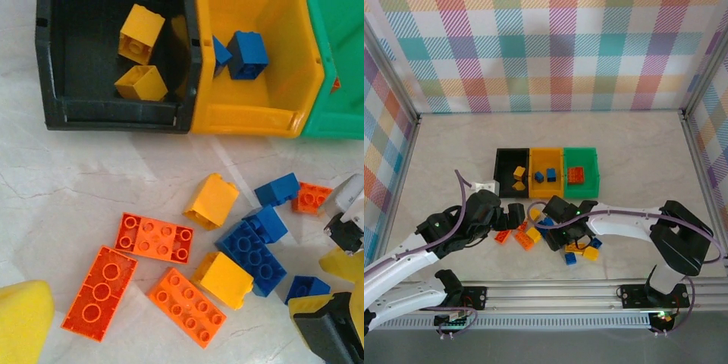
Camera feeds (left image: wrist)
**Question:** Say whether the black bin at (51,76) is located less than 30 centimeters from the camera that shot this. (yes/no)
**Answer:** yes

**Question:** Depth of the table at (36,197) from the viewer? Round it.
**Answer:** 25 centimeters

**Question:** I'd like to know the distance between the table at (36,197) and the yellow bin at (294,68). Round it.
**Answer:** 27 centimeters

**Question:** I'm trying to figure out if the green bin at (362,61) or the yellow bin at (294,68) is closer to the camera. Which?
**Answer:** the yellow bin

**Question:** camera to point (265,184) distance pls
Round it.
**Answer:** 32 centimeters

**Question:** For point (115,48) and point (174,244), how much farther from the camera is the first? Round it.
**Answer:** 5 centimeters

